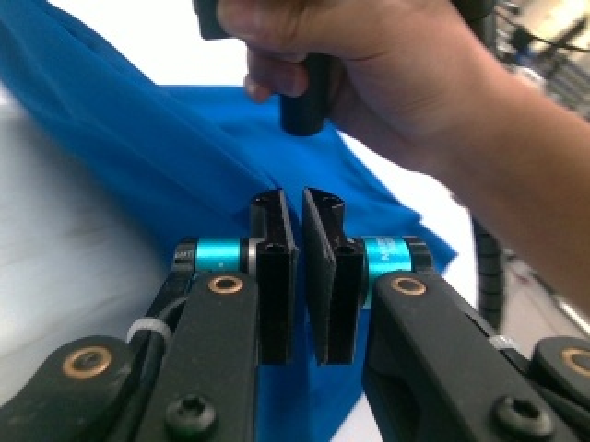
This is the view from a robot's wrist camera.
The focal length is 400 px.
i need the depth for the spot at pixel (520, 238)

Maybe 20.0 centimeters.

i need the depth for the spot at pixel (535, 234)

Maybe 19.5 centimeters.

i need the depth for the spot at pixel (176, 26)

Maybe 35.8 centimeters.

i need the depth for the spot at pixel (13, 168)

Maybe 15.8 centimeters.

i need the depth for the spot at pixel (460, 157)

Maybe 18.9 centimeters.

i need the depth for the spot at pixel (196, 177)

Maybe 13.7 centimeters.

